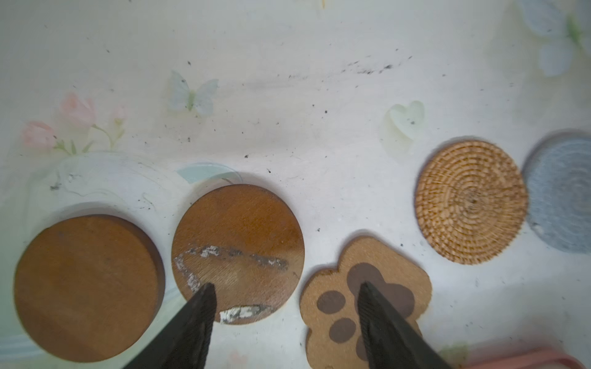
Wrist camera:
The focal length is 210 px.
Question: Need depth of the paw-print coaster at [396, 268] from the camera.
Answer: It's about 7 inches away.

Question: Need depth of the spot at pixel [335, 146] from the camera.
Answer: It's about 7 inches away.

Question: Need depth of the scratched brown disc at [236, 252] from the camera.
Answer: It's about 7 inches away.

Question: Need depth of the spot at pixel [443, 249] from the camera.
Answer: It's about 7 inches away.

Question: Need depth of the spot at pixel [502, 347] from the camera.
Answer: It's about 8 inches away.

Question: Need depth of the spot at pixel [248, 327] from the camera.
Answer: It's about 7 inches away.

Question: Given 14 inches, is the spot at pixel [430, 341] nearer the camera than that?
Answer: Yes.

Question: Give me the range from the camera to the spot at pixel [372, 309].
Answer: Around 3 inches.

